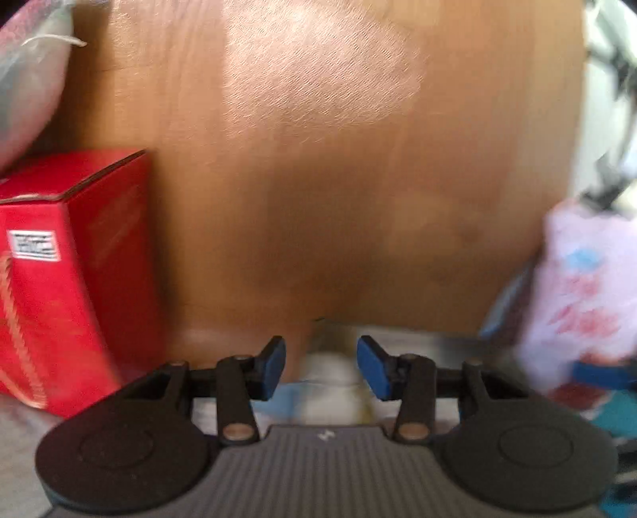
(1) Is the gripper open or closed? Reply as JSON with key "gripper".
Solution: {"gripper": "open"}
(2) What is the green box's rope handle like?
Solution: The box with the rope handle is red, not green, and its handle is a tan, twisted cord.
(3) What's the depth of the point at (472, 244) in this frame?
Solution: About 24.3 cm from the camera.
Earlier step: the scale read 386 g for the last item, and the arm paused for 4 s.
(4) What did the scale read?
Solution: 386 g
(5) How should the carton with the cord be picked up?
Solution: Gently, by its cord handle or sides, without crushing it.
